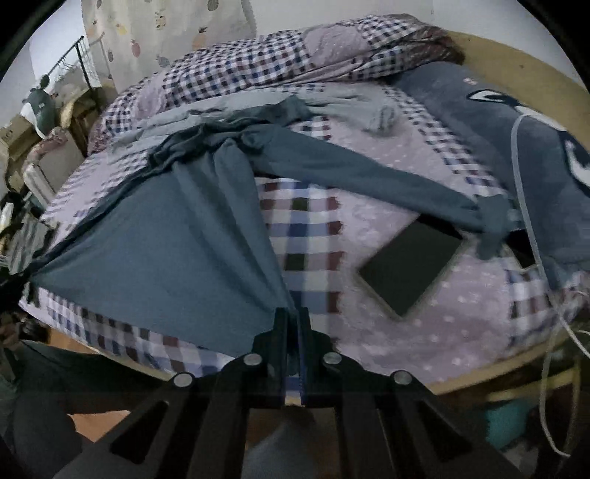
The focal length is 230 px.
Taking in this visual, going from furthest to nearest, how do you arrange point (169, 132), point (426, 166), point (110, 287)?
point (169, 132) > point (426, 166) > point (110, 287)

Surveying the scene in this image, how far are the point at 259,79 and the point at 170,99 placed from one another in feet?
1.329

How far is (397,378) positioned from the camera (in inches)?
2.54

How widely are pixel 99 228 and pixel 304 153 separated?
1.459ft

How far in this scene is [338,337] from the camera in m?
0.212

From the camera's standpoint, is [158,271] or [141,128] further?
[141,128]

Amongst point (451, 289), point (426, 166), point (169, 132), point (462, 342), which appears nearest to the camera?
point (462, 342)

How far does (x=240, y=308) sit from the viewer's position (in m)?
0.223

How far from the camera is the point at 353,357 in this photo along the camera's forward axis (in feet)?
0.668

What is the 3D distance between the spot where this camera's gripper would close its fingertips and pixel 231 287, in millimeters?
125

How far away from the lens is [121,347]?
0.254m

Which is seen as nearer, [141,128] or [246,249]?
[246,249]

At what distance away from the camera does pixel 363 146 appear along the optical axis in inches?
16.37

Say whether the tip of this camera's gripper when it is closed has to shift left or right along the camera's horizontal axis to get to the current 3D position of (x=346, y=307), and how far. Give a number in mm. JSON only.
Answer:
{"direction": "right", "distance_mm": 56}

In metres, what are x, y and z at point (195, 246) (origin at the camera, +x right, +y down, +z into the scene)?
(-0.123, -0.010, 0.273)

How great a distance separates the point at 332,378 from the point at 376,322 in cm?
16.2

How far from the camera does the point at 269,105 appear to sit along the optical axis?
48.9 centimetres

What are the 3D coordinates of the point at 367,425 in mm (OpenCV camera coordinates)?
(21, 47, 46)

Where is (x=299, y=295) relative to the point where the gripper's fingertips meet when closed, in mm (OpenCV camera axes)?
(8, 6, 103)

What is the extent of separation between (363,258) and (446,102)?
0.610 meters

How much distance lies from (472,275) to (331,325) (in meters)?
0.191

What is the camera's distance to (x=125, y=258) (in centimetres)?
28.1

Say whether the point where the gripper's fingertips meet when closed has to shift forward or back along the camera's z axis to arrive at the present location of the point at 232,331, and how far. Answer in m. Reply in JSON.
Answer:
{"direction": "forward", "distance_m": 0.082}

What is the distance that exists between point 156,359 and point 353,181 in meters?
0.376

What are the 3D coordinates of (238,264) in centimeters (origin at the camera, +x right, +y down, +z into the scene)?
(-5.7, 1.1, 24.3)

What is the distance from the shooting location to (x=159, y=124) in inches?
24.81

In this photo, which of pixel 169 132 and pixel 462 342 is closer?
pixel 462 342
